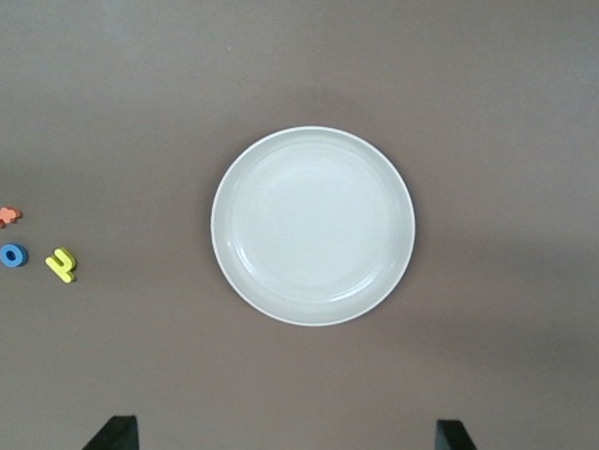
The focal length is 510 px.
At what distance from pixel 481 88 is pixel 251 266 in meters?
0.28

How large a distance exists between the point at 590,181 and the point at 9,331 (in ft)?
2.10

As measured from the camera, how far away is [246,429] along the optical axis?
57.4 cm

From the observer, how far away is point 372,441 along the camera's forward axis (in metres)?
0.56

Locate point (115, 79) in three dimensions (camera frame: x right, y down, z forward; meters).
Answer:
(-0.178, -0.142, 0.507)

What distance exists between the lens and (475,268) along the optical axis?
50.9 cm

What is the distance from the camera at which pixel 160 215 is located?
532 mm

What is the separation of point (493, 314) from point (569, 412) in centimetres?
14.7

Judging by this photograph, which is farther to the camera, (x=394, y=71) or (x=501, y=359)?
(x=501, y=359)

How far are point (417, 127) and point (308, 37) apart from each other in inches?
5.27

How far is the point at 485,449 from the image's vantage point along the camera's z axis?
55.0cm

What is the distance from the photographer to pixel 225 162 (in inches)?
20.20

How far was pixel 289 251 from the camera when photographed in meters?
0.52

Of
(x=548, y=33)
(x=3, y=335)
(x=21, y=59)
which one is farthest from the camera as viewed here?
(x=3, y=335)

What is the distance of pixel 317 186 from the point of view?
1.652 ft

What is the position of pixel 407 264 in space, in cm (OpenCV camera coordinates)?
(11.2, 4.1, 51.7)

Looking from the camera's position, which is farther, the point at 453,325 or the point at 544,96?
the point at 453,325

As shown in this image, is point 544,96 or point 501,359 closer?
point 544,96

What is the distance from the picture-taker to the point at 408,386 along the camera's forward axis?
0.54 meters

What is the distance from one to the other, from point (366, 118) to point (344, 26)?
86mm

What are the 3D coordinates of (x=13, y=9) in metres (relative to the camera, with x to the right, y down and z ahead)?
(-0.272, -0.205, 0.503)

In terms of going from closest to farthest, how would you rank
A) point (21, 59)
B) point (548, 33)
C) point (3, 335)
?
point (548, 33)
point (21, 59)
point (3, 335)

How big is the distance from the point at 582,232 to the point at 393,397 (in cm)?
26.3
